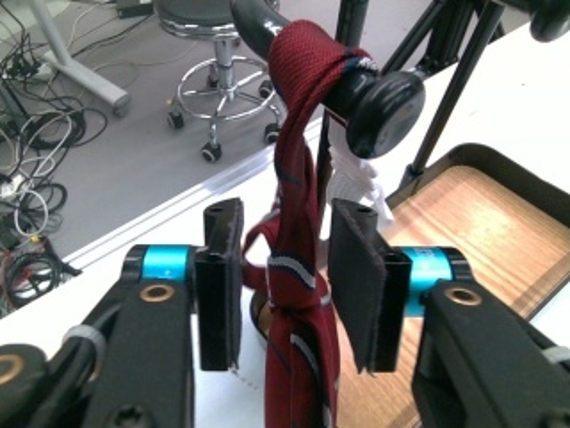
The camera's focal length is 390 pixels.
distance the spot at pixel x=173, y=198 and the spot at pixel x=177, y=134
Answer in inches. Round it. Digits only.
11

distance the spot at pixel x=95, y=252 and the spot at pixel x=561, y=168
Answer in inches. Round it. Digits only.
40

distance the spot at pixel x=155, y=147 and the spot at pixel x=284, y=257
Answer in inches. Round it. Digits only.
50

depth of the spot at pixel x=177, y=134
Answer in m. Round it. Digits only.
1.30

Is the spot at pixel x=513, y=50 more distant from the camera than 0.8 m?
no

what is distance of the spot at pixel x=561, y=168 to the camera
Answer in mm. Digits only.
305

